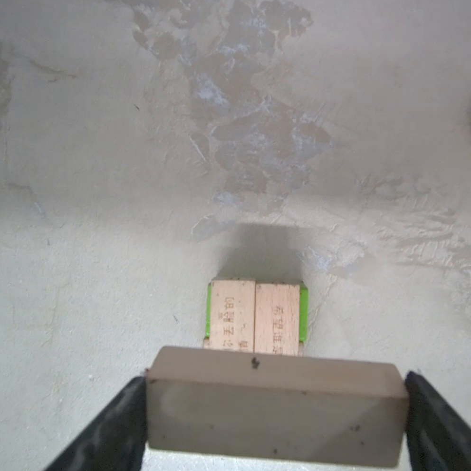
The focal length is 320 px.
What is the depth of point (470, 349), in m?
0.223
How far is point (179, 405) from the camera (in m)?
0.090
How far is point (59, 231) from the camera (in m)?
0.220
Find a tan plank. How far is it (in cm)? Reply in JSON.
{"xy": [235, 404], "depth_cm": 9.0}
